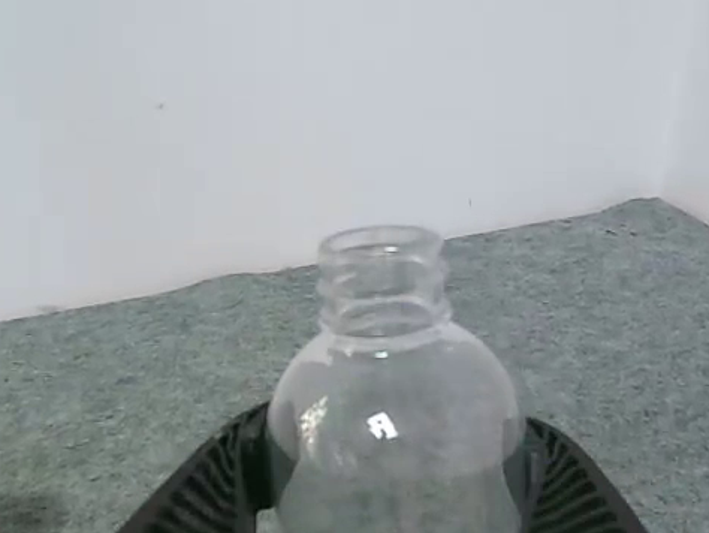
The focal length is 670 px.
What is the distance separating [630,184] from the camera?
639 mm

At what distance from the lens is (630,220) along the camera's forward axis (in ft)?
1.993

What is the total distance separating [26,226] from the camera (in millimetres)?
471

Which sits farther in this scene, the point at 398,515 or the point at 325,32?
the point at 325,32

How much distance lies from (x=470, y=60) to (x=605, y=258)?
19.3 centimetres

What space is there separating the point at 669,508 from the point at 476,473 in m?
0.251

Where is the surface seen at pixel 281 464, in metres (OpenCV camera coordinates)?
(-0.012, 0.034, 0.115)

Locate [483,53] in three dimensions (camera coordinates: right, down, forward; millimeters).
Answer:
(101, -166, 524)

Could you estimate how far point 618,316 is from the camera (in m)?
0.459

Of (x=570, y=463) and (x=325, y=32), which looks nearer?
(x=570, y=463)

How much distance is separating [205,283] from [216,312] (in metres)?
0.044

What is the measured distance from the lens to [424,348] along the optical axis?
11.5 centimetres

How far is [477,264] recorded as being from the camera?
0.539 meters

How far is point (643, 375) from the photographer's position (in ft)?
1.311

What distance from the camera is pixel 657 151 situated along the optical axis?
63.0 cm

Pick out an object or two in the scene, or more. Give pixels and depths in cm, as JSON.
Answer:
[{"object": "uncapped bottle", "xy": [386, 363], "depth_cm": 11.4}]

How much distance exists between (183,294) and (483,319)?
221 millimetres

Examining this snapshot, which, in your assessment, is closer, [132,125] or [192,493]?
[192,493]
